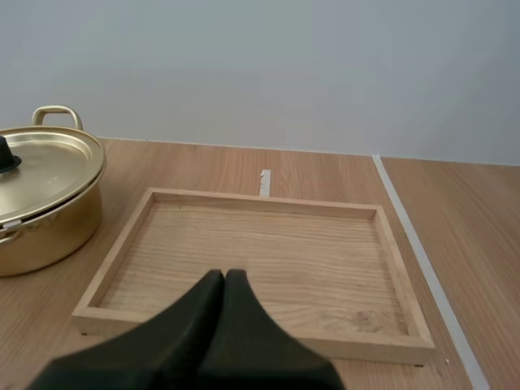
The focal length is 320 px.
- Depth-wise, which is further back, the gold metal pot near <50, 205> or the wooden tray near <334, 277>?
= wooden tray
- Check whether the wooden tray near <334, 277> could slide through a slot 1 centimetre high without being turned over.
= nope
